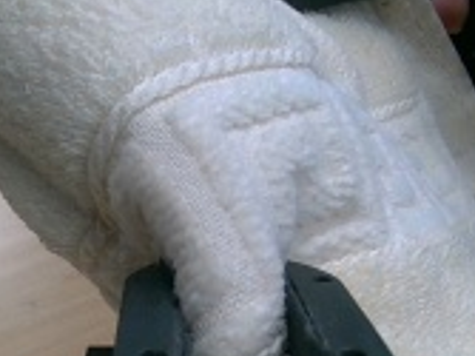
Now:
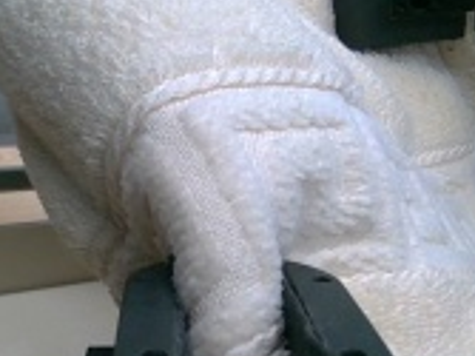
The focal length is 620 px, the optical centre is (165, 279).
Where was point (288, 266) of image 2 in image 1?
moved
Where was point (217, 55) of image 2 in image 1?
moved
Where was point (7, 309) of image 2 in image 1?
out of view
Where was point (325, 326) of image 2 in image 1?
on the gripper
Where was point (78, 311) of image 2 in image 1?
out of view
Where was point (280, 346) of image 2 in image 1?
moved
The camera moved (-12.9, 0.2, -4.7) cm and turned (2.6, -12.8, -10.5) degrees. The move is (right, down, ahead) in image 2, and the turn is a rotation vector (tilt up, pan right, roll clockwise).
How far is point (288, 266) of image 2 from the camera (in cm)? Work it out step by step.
Match in image 1: it moved, so can't triangulate
Depth by eye ≈ 10.3 cm
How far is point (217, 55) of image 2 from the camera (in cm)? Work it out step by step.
Match in image 1: it moved, so can't triangulate
Depth by eye ≈ 11.1 cm
